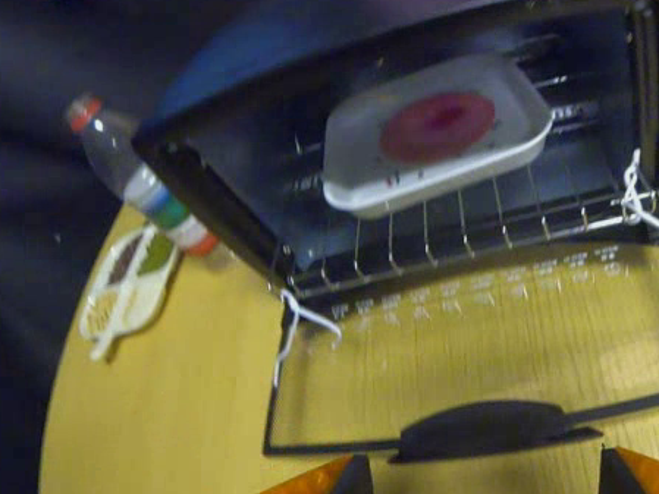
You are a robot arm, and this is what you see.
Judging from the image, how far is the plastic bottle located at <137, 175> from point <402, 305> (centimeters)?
24.3 cm

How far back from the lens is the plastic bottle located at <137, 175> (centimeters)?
36.1 cm

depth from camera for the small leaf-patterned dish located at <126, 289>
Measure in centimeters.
48.5 cm

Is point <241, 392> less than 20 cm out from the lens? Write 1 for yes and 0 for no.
0

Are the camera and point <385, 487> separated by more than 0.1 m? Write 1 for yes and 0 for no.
1

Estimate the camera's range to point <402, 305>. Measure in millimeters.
303 mm

